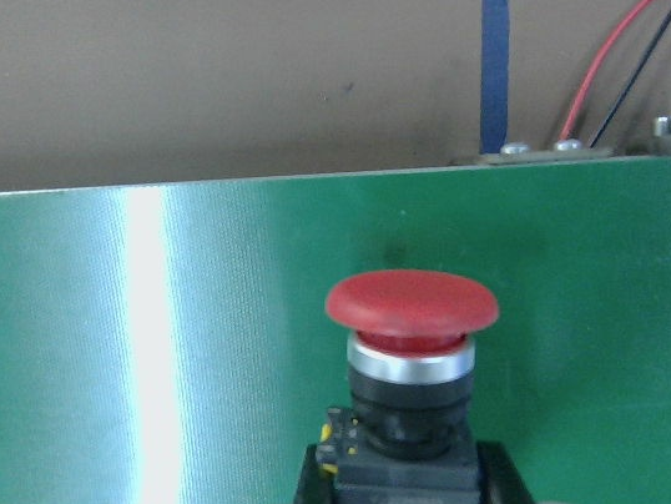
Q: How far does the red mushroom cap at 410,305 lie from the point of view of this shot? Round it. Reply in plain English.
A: Measured from the camera, the red mushroom cap at 410,305 is 0.13 meters away.
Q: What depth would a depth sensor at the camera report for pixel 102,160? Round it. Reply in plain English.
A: From the viewpoint of this photo, pixel 102,160 is 0.24 meters away.
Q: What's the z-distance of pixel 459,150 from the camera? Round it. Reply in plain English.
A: From the viewpoint of this photo, pixel 459,150 is 0.22 meters away.
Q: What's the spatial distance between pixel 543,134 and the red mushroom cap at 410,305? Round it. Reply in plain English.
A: distance from pixel 543,134 to the red mushroom cap at 410,305 is roughly 0.12 meters
